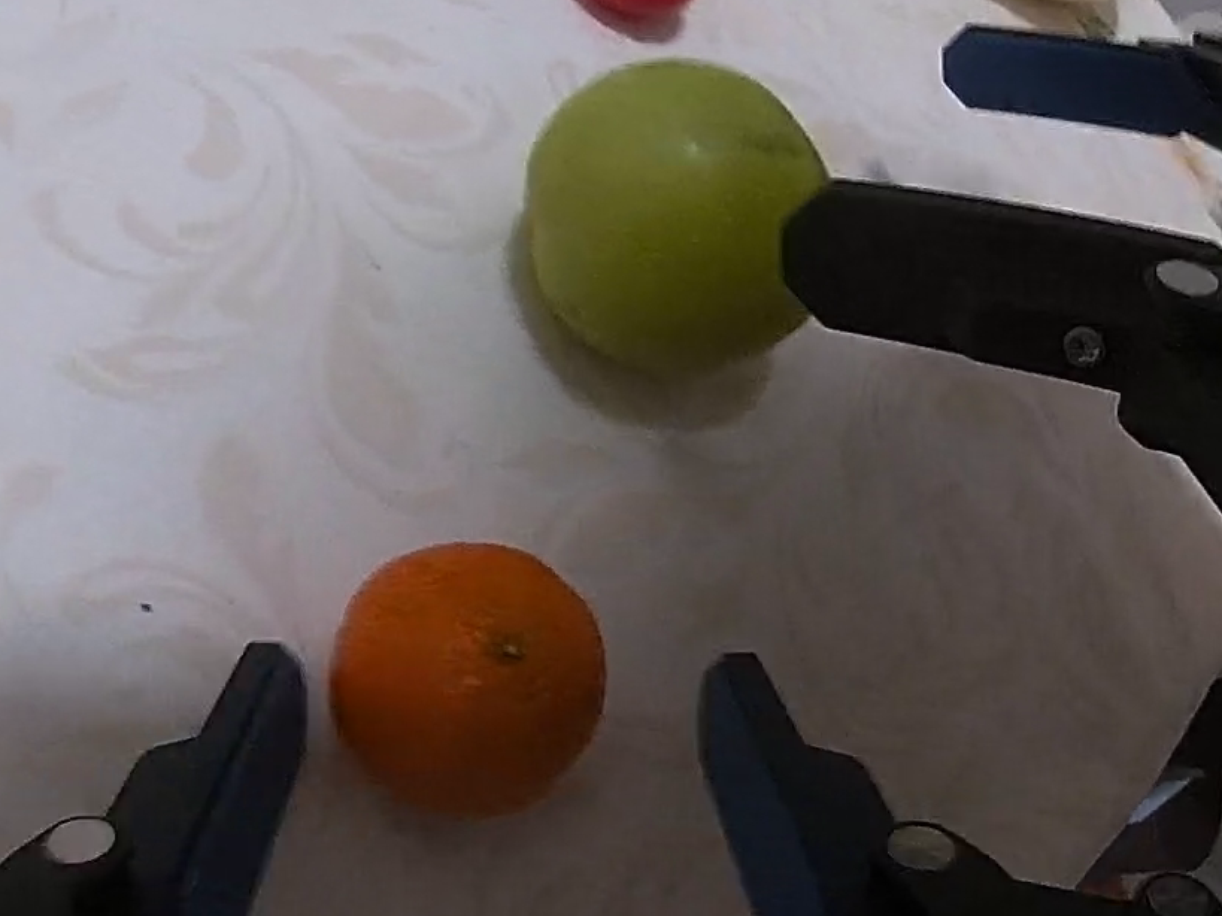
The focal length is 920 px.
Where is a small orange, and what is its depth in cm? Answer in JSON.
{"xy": [469, 679], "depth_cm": 10.4}
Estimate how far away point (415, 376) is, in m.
0.150
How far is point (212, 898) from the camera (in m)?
0.074
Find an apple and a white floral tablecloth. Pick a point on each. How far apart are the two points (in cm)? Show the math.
Apple: at (670, 217), depth ≈ 12.6 cm
White floral tablecloth: at (155, 299), depth ≈ 14.1 cm
Difference in the image plane ≈ 8.0 cm
Depth difference = 14.1 − 12.6 = 1.5 cm
Straight-line distance = √(difference in the image plane² + depth difference²) = √(8.0² + 1.5²) = 8.1 cm
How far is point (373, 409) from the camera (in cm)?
14.5
